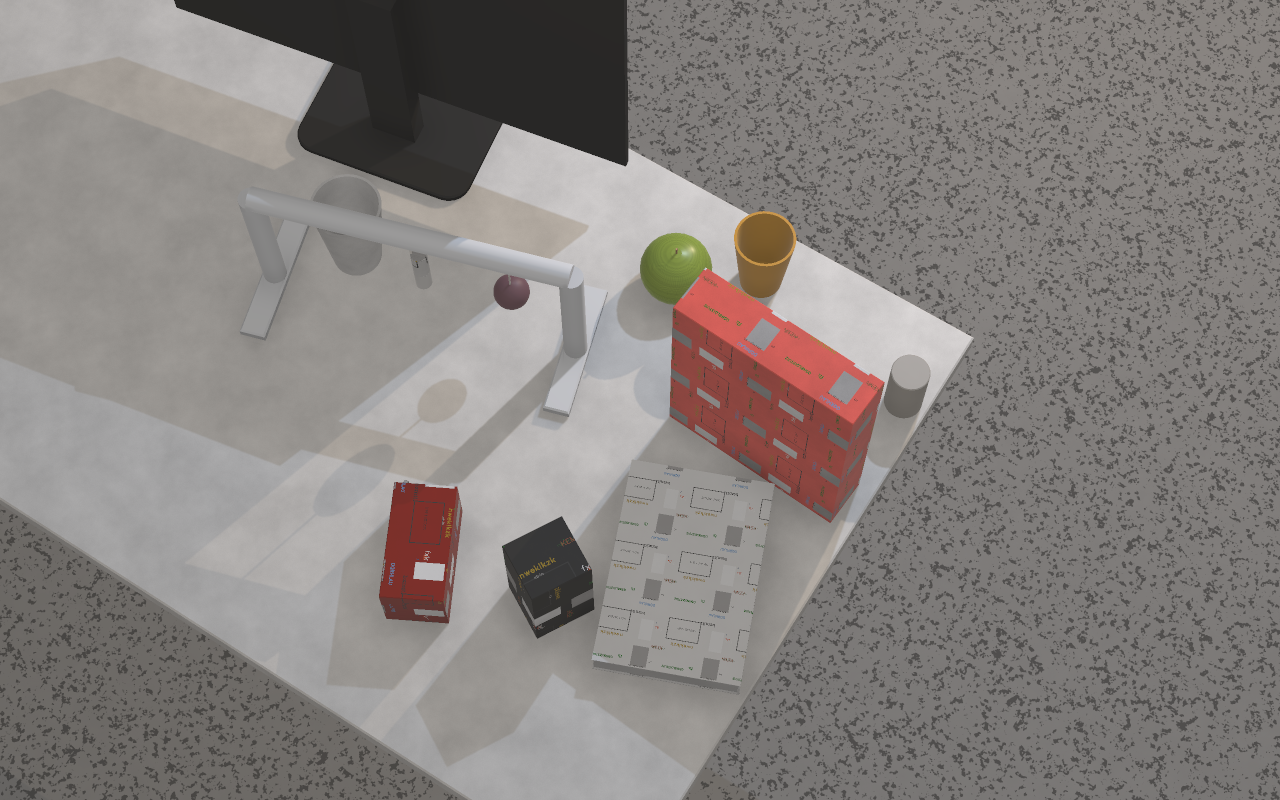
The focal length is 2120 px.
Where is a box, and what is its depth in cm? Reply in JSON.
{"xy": [421, 552], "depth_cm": 222.3}
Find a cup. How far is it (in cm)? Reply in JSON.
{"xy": [358, 200], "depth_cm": 232.9}
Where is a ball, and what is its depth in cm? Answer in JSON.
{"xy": [511, 292], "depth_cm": 228.4}
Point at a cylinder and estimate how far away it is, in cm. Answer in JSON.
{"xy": [907, 386], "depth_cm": 229.6}
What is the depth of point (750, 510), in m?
2.286
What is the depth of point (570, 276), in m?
2.226
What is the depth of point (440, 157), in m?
2.491
